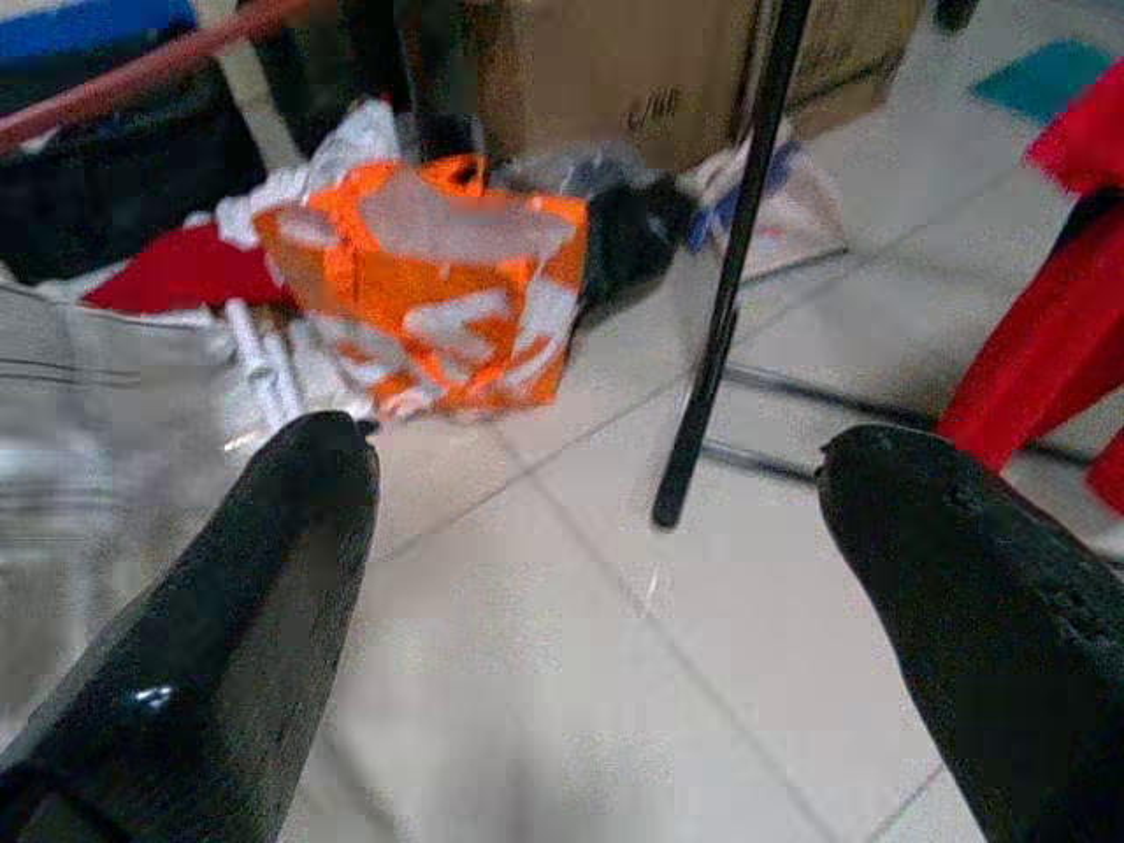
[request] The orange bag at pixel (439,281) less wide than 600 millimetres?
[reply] yes
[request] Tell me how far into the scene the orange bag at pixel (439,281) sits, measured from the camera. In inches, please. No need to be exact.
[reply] 31 inches
